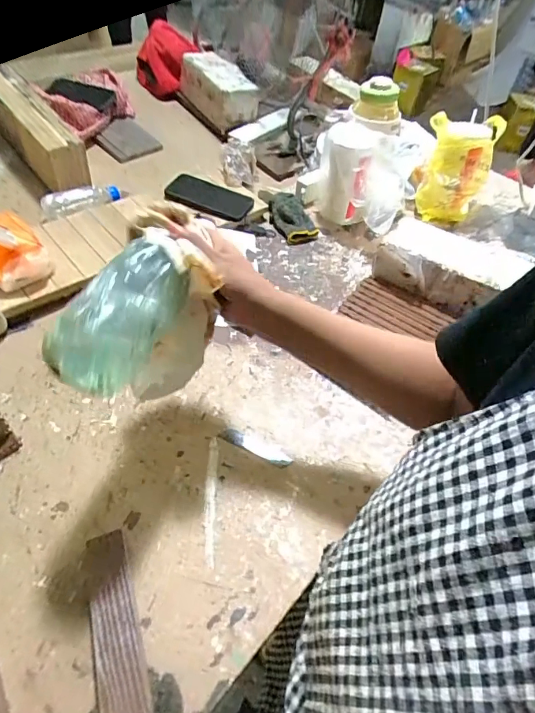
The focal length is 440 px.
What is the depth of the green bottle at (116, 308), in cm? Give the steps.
Edge pixels: (169, 239), (71, 387)
Real size ≈ 16.4 cm
Apparent size = √((169 - 71)² + (387 - 239)²) = 178 px
Depth = focal length · real size / apparent size = 440 · 16.4 / 178 = 40.5 cm
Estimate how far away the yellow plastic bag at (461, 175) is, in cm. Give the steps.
Edge pixels: (471, 121), (450, 225)
Real size ≈ 22.3 cm
Apparent size = √((471 - 450)² + (225 - 121)²) = 106 px
Depth = focal length · real size / apparent size = 440 · 22.3 / 106 = 92.6 cm
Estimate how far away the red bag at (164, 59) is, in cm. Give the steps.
Edge pixels: (178, 31), (147, 91)
Real size ≈ 19.6 cm
Apparent size = √((178 - 147)² + (91 - 31)²) = 68 px
Depth = focal length · real size / apparent size = 440 · 19.6 / 68 = 126.8 cm
